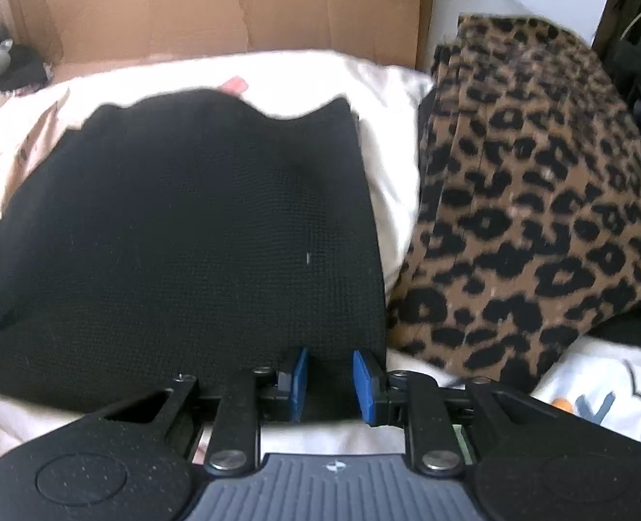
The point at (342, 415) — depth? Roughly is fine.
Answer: 15 centimetres
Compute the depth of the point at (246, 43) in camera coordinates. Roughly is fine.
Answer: 42 centimetres
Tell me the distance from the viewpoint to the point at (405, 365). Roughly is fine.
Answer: 18 centimetres
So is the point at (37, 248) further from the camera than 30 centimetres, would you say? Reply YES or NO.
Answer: NO
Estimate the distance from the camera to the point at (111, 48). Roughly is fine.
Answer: 50 centimetres
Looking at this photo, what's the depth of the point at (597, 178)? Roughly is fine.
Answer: 17 centimetres
